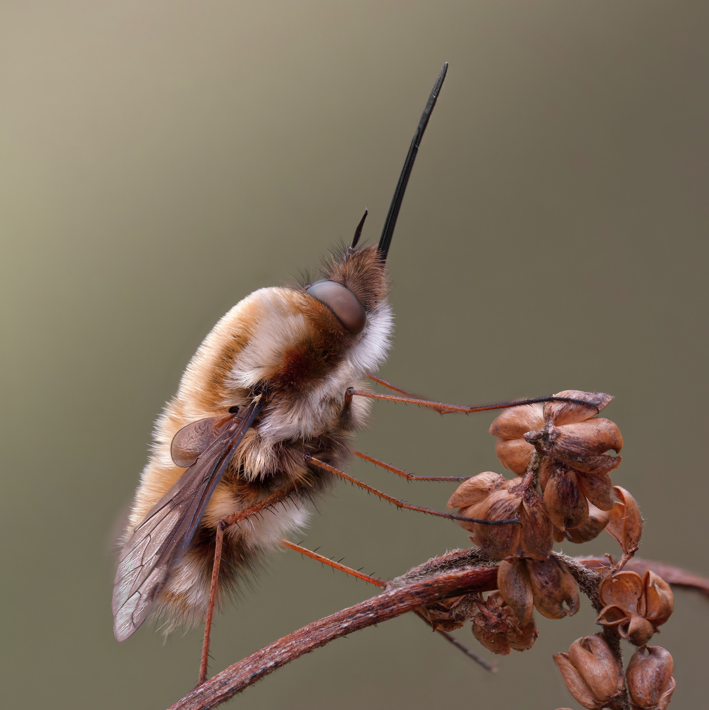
How long does the bee fly measure from end to end? Give it in millimeters. Return JSON. -> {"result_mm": 19}
